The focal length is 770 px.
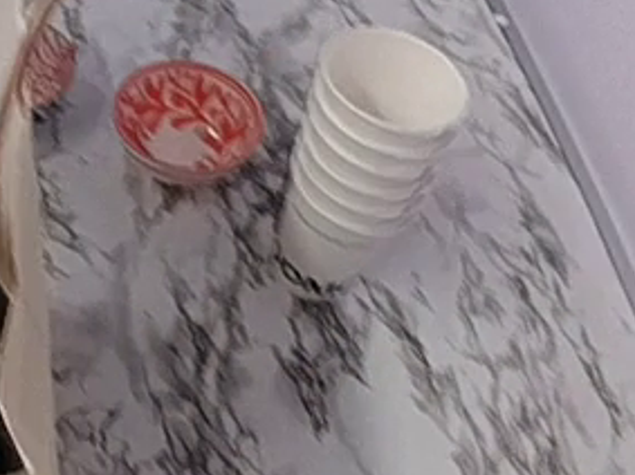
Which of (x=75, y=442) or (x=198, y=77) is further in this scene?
(x=198, y=77)

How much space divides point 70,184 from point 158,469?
9.12 inches

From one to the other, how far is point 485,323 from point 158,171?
280 millimetres

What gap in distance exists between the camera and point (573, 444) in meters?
0.562

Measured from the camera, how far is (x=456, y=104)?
1.436 feet

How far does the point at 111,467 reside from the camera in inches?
17.89

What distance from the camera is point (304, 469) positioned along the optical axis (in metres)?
0.491

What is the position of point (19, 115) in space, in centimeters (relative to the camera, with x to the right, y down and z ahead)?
(-10.1, -4.2, 24.7)

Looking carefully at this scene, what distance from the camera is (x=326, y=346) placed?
21.67 inches

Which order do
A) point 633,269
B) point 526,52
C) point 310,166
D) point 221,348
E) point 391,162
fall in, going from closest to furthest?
point 391,162 < point 310,166 < point 221,348 < point 633,269 < point 526,52

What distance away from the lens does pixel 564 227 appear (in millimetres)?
697

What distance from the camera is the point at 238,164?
1.861ft

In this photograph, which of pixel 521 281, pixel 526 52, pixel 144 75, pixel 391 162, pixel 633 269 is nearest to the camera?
pixel 391 162

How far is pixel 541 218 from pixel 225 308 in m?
0.317

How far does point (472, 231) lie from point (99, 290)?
0.317 meters

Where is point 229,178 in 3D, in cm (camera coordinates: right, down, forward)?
(-7.0, -4.8, 61.5)

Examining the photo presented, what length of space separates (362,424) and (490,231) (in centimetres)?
22.8

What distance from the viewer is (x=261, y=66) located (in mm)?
704

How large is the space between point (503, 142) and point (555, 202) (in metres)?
0.079

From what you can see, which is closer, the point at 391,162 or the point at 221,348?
the point at 391,162

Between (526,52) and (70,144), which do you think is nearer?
(70,144)

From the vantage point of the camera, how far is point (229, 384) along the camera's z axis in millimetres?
511

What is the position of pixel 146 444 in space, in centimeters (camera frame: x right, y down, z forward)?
(-10.8, 13.1, 47.1)
